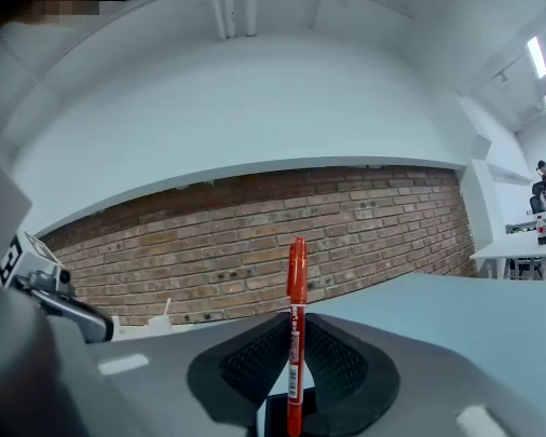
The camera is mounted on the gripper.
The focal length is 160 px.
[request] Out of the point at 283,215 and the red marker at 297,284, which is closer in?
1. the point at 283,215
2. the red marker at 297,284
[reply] 2.
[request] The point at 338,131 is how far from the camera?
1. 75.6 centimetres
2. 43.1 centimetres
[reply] 1.
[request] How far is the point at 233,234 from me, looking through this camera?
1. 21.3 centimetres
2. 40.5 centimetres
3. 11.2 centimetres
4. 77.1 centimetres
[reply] 4.
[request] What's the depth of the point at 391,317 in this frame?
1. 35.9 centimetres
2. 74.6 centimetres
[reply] 1.
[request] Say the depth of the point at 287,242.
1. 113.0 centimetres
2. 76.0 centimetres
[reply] 2.
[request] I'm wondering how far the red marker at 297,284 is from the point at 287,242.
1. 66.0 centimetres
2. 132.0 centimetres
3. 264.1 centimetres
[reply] 1.
